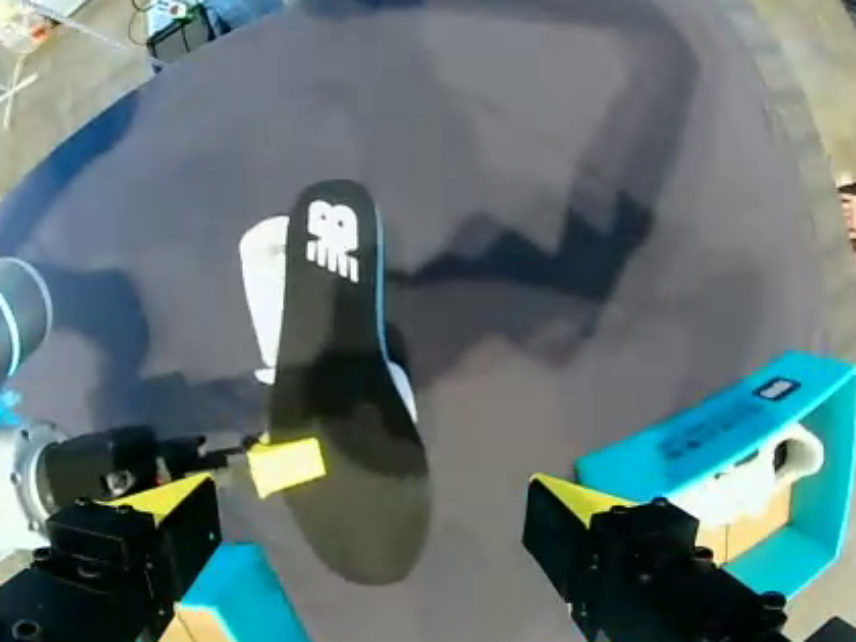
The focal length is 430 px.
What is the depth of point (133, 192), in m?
0.491
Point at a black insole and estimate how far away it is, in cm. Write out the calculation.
Position in the image: (365, 514)
Edges: (270, 399), (390, 375)
Span in pixels = sqrt((390 - 270)^2 + (399 - 375)^2) = 122 px
Real span ≈ 7.0 cm
Depth = focal length * real span / span in pixels = 430 * 7.0 / 122 = 24.7 cm
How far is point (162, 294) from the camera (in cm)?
49.2
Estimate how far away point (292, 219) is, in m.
0.268
